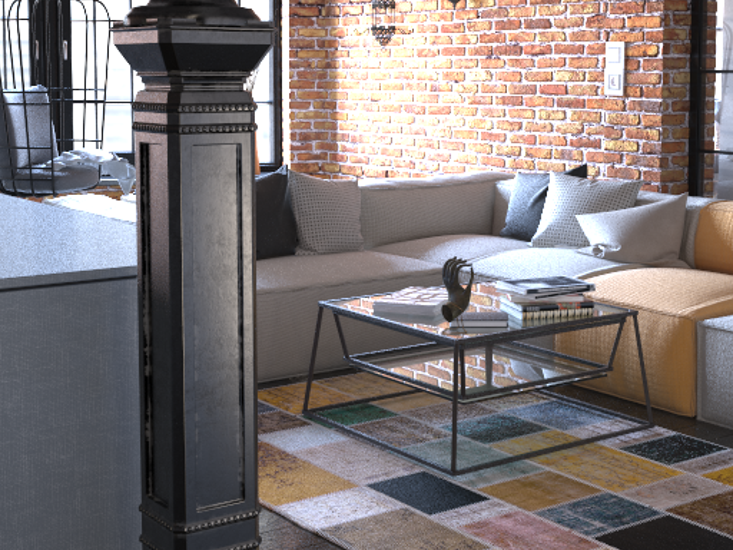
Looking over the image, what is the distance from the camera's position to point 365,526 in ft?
11.1

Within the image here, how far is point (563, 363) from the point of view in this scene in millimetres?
4336

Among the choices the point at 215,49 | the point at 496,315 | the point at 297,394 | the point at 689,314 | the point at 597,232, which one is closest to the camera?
the point at 215,49

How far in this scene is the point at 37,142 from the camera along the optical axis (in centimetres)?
654

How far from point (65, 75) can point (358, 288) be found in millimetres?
3666

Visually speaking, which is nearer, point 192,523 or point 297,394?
point 192,523

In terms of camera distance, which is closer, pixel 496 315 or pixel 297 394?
pixel 496 315

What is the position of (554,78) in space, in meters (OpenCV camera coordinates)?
(0.96, -1.00, 6.38)

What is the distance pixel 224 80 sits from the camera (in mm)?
2017

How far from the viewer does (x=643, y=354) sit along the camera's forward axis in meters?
4.44

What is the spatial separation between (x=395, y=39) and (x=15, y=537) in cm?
560

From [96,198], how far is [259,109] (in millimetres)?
40588

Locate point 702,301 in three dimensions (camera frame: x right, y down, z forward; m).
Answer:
(1.19, 0.10, 4.44)

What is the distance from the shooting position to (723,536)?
325 cm

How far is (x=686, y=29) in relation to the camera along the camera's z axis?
5.82 metres

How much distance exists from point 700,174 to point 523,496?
9.19 feet

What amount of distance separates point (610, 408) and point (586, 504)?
104 cm

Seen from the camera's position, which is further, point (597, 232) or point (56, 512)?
point (597, 232)

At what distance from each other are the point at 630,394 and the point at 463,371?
1016 mm

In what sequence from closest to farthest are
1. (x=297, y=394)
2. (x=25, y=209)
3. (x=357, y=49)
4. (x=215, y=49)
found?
(x=215, y=49), (x=25, y=209), (x=297, y=394), (x=357, y=49)

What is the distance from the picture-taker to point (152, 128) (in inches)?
79.5

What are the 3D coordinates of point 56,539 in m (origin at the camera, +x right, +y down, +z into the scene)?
(-0.54, 0.46, 2.32)

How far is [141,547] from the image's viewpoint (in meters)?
2.41
